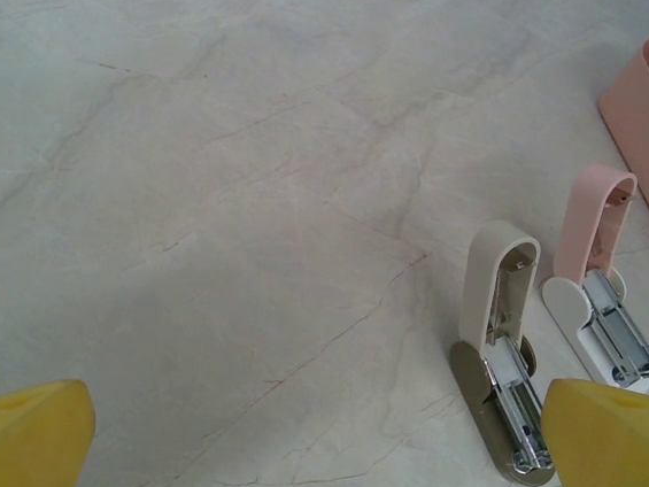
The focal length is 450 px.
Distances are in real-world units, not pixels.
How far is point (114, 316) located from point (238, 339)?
0.179 ft

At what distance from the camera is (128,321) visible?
7.64 inches

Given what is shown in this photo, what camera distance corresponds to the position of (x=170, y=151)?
23.0cm

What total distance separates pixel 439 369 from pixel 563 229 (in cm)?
8.7

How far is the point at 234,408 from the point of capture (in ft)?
0.619

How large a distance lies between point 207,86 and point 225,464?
19.2 cm

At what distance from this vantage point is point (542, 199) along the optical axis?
0.862 feet

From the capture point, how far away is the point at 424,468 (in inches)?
7.63

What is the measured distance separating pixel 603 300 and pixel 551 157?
0.098m

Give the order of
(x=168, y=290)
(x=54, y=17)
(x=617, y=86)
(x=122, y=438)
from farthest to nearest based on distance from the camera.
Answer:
1. (x=617, y=86)
2. (x=54, y=17)
3. (x=168, y=290)
4. (x=122, y=438)

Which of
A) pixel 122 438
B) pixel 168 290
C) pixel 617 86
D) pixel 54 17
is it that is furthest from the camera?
pixel 617 86

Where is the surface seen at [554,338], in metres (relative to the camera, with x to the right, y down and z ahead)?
(0.115, 0.048, 0.229)

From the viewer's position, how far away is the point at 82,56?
9.57 inches

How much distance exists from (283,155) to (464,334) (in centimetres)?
12.8

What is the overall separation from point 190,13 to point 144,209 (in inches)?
5.36

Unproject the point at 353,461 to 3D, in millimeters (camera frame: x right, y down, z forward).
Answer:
(12, 91, 190)

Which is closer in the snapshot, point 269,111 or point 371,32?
point 269,111

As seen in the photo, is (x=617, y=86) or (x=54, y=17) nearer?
(x=54, y=17)

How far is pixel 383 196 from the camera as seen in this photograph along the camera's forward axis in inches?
9.57

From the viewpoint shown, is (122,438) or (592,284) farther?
(592,284)

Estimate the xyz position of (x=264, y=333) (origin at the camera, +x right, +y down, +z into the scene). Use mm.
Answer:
(-27, 40, 203)

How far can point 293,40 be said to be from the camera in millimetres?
276

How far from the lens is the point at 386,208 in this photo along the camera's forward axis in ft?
0.790
